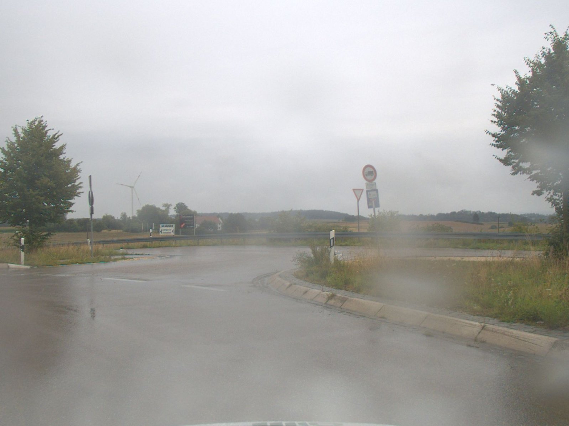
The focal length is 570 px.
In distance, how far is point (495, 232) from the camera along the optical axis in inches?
1117

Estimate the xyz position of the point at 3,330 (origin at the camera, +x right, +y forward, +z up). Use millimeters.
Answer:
(-10342, 20867, -4134)

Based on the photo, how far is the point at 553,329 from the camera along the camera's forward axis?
684 centimetres

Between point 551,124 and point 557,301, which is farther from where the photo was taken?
point 551,124

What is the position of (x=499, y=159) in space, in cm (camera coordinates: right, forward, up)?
(620, 1677, 148)

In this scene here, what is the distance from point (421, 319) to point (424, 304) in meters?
0.87

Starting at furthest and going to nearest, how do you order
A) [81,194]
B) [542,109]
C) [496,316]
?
[81,194] → [542,109] → [496,316]

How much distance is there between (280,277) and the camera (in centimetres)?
1394

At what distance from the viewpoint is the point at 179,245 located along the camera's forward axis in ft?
137

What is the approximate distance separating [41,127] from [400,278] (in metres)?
22.9

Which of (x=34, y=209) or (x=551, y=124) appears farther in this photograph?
(x=34, y=209)

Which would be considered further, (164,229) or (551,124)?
(164,229)

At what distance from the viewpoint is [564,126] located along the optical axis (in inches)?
595

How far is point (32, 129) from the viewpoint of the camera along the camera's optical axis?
27.8m

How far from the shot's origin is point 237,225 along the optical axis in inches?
1696

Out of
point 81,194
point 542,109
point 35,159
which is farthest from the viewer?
point 81,194

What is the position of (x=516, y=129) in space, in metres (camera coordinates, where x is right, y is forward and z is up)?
(6.53, 16.33, 2.26)

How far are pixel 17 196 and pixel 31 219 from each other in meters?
1.24

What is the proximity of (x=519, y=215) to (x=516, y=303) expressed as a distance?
24.9 m

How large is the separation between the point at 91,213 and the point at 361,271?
14.5 m

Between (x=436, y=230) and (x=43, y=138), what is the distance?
21578mm

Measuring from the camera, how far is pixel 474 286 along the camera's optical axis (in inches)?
371

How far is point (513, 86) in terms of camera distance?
15937 millimetres
